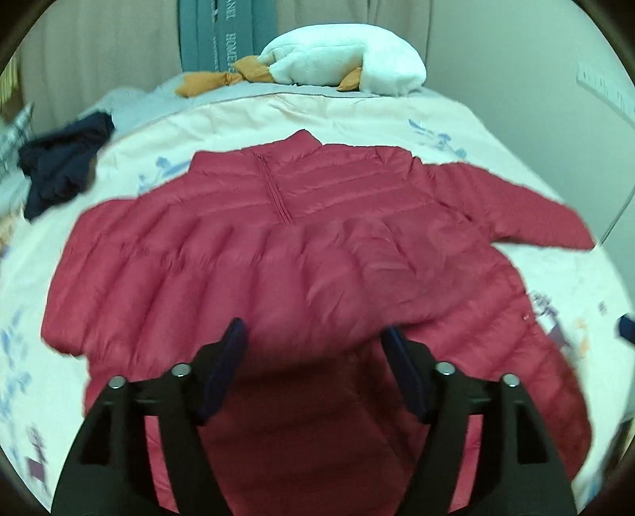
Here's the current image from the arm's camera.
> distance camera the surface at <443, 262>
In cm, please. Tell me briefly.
In this image, the depth of the surface at <443, 262> is roughly 19.0 centimetres.
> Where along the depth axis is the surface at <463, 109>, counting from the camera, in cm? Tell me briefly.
The camera sees the surface at <463, 109> at a depth of 55.7 centimetres.
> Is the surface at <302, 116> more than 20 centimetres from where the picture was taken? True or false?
true
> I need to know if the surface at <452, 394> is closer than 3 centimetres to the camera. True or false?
false
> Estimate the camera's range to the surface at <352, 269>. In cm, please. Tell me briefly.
The surface at <352, 269> has a depth from the camera of 18.1 centimetres.
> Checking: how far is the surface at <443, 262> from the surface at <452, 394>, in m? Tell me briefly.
The distance separating the surface at <443, 262> and the surface at <452, 394> is roughly 0.151 metres.
